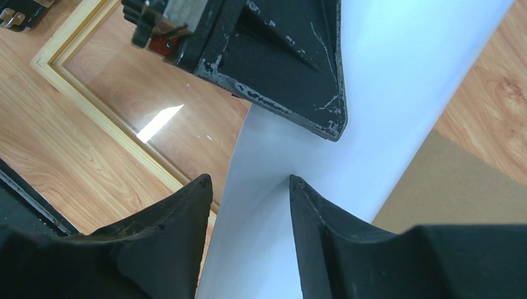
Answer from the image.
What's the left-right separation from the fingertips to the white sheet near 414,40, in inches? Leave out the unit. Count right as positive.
+3.1

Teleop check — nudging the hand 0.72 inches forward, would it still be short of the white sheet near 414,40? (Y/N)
Y

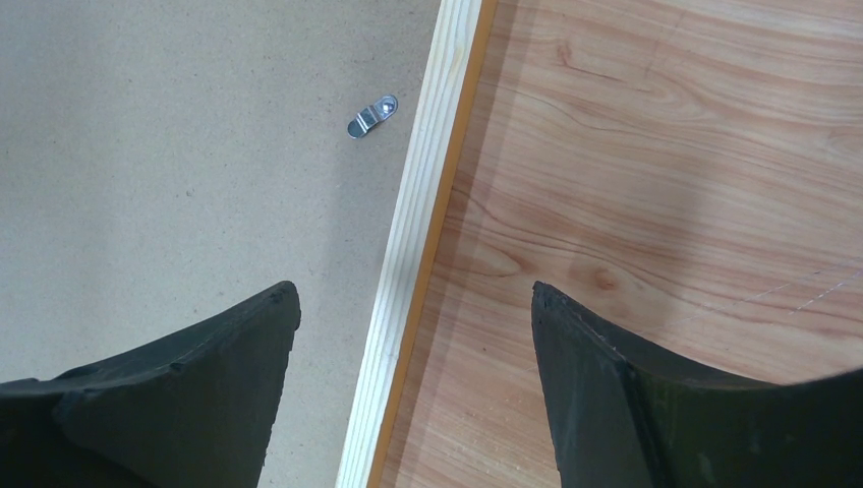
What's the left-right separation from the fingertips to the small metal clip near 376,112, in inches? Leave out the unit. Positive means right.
-0.6

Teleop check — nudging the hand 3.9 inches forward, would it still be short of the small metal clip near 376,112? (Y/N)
N

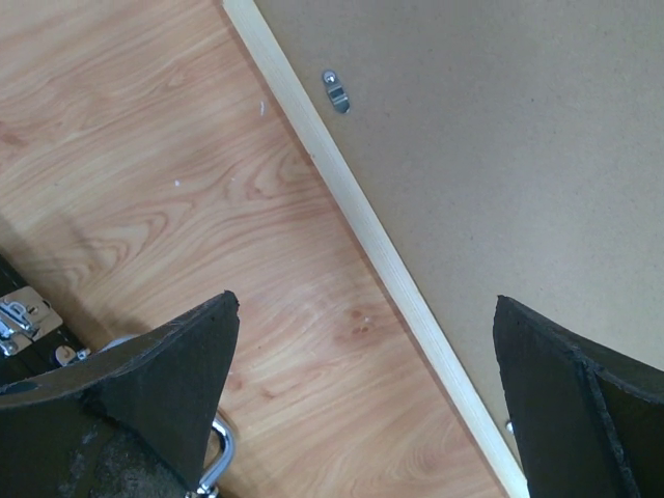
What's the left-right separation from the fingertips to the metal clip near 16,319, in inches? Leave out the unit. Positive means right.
-7.1

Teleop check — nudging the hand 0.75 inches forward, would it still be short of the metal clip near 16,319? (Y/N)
Y

